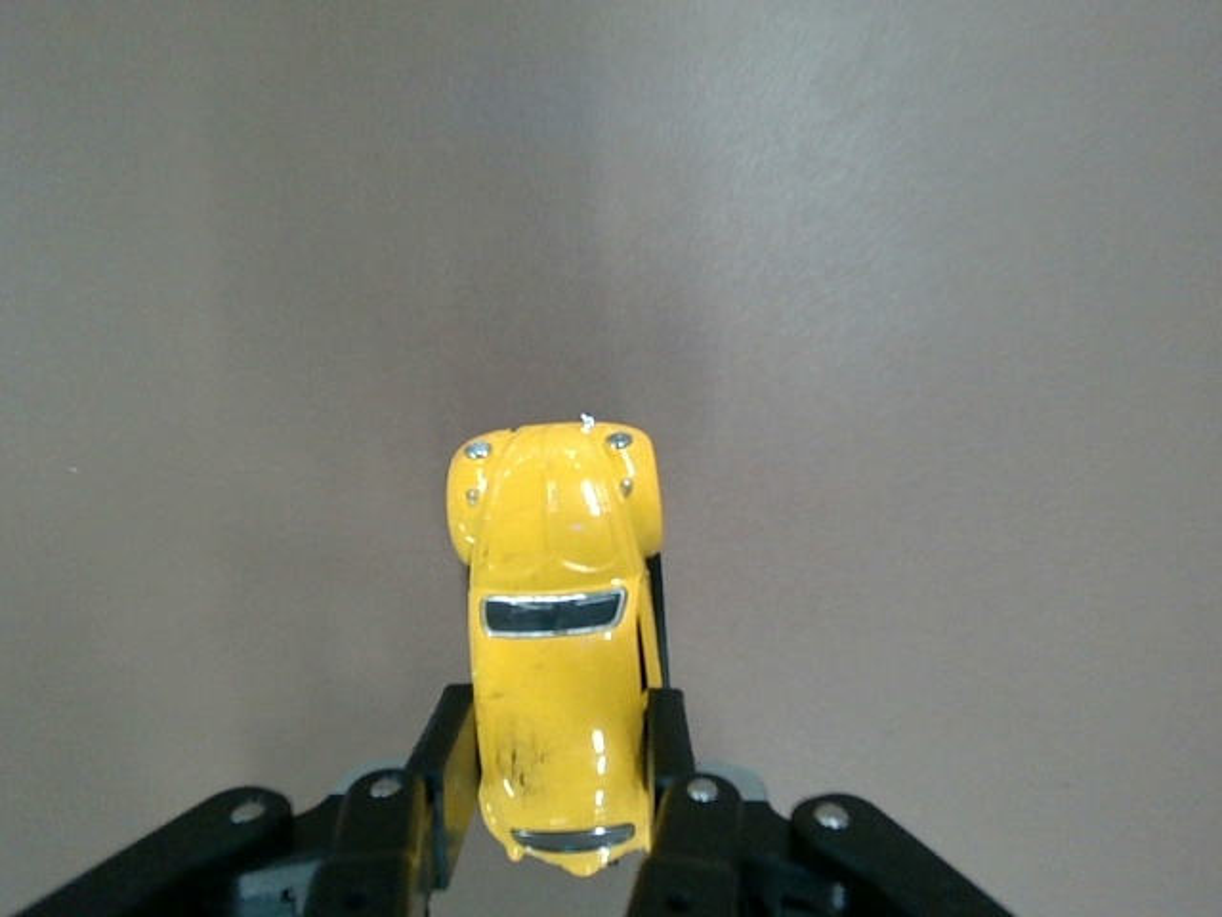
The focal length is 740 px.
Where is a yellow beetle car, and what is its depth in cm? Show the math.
Position in the image: (554, 505)
Edges: (544, 425), (595, 871)
Apparent size = √((595 - 544)² + (871 - 425)²) = 449 px
Real size ≈ 9.2 cm
Distance = focal length × real size / apparent size = 740 × 9.2 / 449 = 15.2 cm
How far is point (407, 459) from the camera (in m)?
0.219
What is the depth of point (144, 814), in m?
0.229
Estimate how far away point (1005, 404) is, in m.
0.209
